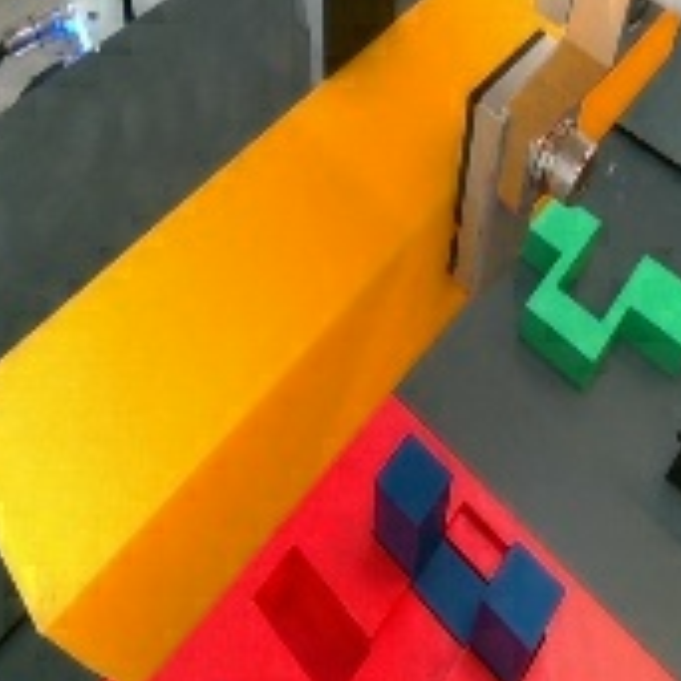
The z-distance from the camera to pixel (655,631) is 391 mm.
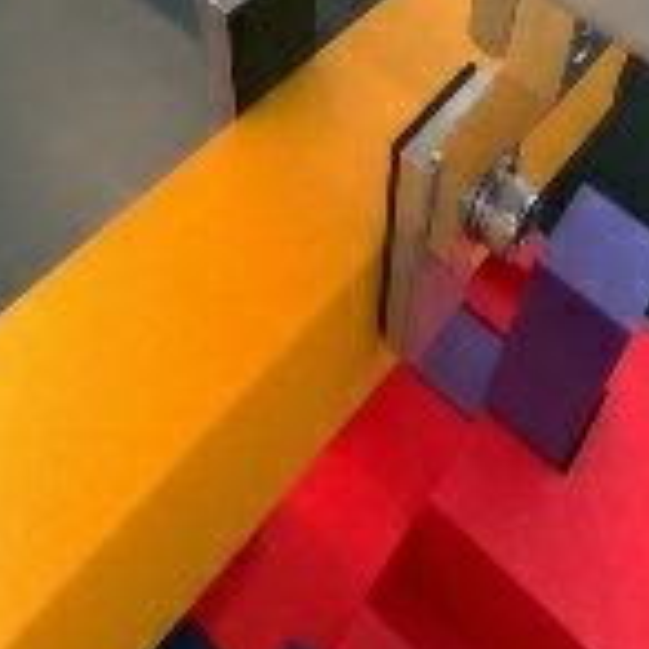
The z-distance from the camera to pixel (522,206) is 105 mm.
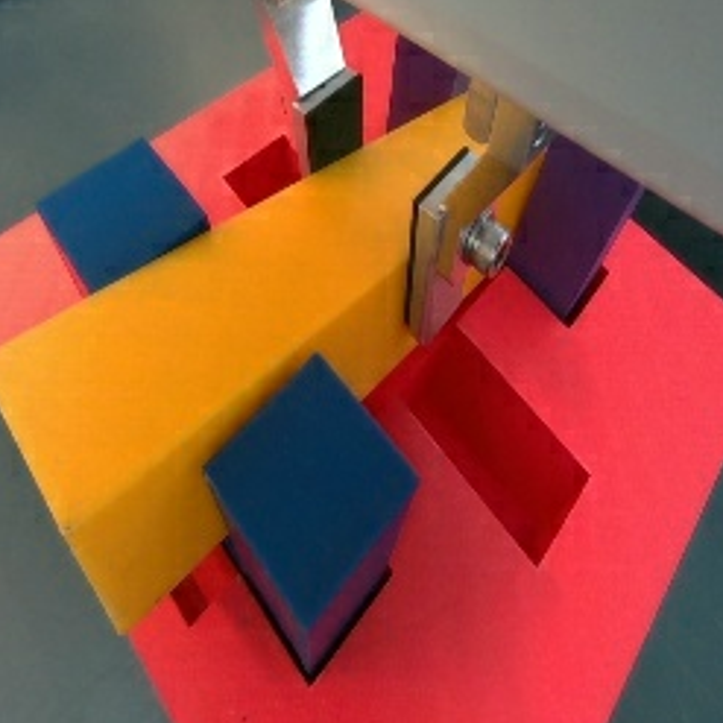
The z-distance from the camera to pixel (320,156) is 141 mm.
